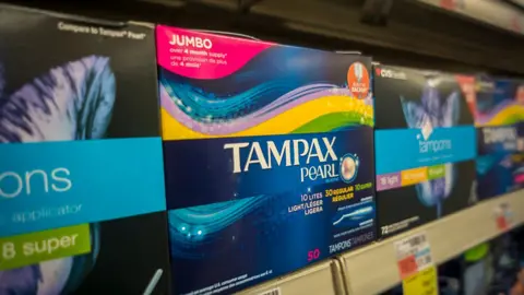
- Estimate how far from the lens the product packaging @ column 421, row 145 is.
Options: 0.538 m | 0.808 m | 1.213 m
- 0.808 m
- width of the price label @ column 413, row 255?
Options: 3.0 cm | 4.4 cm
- 4.4 cm
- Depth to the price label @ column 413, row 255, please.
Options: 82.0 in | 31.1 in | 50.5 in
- 31.1 in
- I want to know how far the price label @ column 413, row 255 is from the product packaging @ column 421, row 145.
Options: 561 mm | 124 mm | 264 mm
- 124 mm
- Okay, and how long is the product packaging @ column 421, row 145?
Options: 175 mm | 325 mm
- 175 mm
